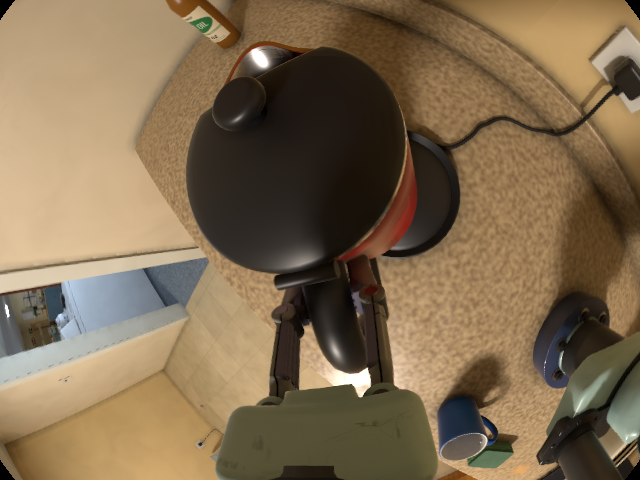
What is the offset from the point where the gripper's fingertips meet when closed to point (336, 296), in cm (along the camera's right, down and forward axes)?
(0.2, 0.0, -2.2)

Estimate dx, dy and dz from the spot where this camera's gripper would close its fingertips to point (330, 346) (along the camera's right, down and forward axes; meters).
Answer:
(-0.001, 0.024, -0.023)

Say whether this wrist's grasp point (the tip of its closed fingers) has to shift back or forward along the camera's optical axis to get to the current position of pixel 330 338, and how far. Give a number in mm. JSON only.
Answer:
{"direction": "back", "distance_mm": 23}

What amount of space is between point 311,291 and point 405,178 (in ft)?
0.223

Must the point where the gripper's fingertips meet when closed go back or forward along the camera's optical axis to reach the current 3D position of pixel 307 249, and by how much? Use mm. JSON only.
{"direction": "back", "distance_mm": 35}

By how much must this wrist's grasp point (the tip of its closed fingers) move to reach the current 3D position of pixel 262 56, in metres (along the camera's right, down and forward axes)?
(-0.041, -0.141, -0.015)

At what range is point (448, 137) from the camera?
0.933ft

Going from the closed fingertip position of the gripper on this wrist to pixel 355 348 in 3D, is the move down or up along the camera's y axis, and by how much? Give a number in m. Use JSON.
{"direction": "down", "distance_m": 0.027}

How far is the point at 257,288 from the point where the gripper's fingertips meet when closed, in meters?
0.302

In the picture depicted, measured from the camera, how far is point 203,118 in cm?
10.7

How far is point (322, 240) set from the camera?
0.292 ft

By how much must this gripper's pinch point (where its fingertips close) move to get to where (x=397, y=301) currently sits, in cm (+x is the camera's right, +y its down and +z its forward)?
(10.9, 6.4, 19.7)

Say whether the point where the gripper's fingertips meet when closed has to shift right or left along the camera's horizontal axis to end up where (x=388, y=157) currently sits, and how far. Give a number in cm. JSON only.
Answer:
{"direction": "right", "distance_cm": 2.0}

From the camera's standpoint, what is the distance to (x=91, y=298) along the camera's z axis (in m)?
1.217

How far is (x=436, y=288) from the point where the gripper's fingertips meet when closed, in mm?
245

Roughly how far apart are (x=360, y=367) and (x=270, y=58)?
18.9 centimetres

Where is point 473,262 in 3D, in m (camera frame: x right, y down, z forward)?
(0.220, 0.032, 0.285)

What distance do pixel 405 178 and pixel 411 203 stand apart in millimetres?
68

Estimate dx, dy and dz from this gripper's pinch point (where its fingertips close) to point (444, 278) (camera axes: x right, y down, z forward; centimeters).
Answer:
(17.3, 2.9, 17.4)

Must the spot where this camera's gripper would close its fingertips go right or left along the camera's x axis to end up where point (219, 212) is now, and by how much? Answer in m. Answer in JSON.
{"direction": "left", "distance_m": 0.053}
